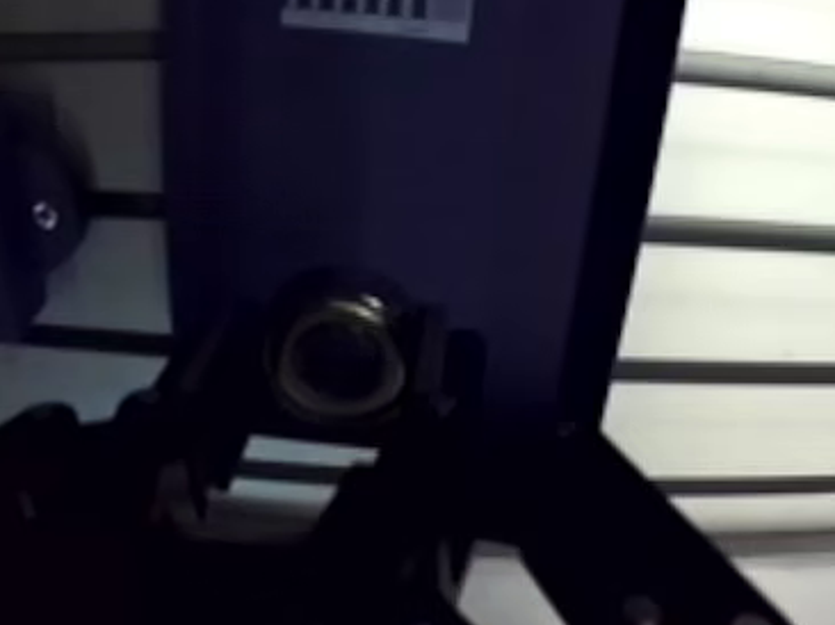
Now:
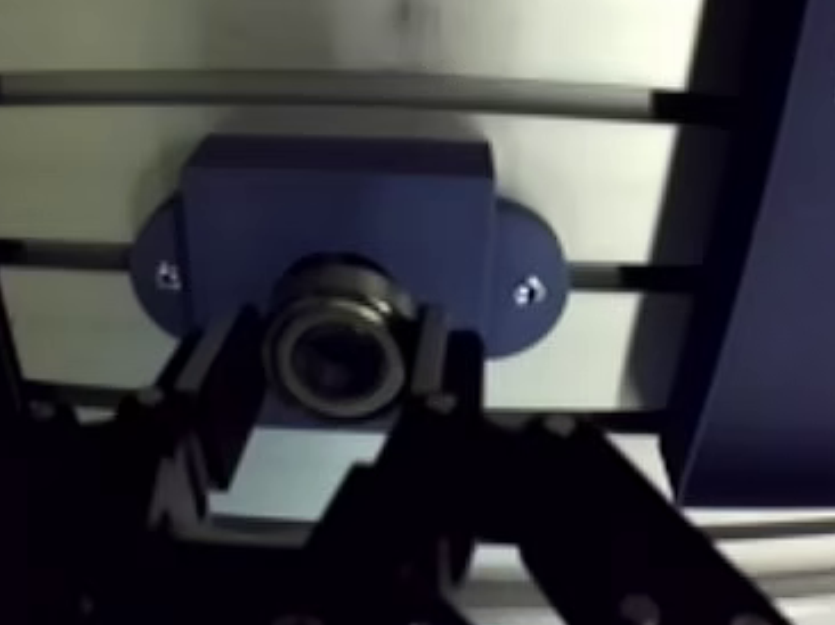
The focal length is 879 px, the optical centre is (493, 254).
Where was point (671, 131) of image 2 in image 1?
[153, 67]
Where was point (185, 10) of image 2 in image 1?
out of view
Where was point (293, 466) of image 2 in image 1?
out of view
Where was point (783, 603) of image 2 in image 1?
hidden
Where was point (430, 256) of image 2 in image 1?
out of view
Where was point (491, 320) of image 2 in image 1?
[25, 239]
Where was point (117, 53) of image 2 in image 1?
out of view
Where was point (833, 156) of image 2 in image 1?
[294, 77]
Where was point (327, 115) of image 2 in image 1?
out of view
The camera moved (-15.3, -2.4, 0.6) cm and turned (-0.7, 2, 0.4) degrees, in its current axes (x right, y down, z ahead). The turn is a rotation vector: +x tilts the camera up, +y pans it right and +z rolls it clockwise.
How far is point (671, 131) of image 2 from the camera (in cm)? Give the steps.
Same point in image 1: (153, 67)
Lens distortion: too large to triangulate
Depth by eye ≈ 22.3 cm
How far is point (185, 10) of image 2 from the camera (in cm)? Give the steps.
Same point in image 1: out of view, so can't triangulate
Depth by eye ≈ 20.2 cm
